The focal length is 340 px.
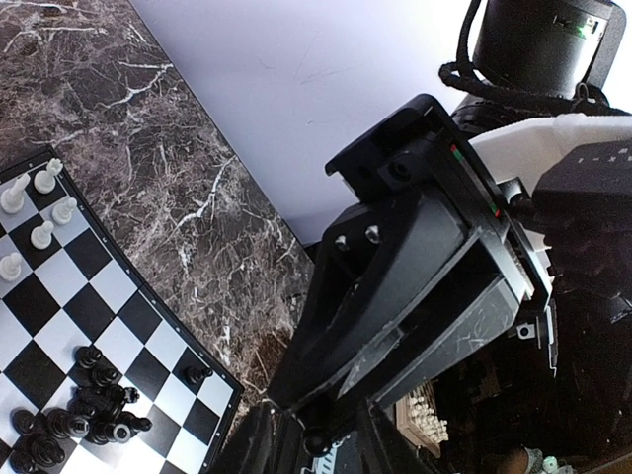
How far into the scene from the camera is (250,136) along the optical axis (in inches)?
22.10

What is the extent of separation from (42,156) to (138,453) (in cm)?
23.1

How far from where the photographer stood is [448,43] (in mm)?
432

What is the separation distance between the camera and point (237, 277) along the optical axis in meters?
0.393

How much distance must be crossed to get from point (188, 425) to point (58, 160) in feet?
0.727

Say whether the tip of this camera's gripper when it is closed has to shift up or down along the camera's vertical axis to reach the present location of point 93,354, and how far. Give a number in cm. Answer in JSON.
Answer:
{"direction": "down", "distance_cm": 2.2}

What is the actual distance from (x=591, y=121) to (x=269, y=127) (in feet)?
1.733

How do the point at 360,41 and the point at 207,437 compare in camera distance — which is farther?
the point at 360,41

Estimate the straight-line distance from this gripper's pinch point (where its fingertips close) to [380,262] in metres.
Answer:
0.051

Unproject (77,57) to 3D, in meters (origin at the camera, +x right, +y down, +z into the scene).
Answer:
(-0.251, -0.197, 0.274)

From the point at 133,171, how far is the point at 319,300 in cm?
27.6

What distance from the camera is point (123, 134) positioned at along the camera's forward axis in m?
0.310

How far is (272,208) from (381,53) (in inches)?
11.83

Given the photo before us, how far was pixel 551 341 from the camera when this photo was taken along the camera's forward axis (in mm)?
541

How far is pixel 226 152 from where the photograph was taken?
481mm

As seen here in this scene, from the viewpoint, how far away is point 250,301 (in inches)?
15.58

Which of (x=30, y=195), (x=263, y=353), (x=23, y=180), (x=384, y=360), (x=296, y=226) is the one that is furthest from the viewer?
(x=296, y=226)

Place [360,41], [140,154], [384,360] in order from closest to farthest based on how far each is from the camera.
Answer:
[384,360]
[140,154]
[360,41]

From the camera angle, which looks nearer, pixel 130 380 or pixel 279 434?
pixel 130 380

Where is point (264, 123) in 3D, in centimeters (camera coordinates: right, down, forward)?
(-7.3, -19.3, 54.7)

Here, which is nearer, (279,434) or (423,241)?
(423,241)

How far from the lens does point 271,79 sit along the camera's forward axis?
1.651 feet

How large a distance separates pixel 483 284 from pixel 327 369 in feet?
0.185

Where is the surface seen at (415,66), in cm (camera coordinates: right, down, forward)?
(16.6, -26.5, 46.0)

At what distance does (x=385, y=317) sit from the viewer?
0.093 m

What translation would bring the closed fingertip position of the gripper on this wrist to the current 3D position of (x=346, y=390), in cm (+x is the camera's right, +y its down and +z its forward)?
(1.0, -0.7, 0.6)

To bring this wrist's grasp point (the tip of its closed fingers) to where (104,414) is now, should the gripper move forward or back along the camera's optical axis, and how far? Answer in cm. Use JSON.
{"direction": "forward", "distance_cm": 7.3}
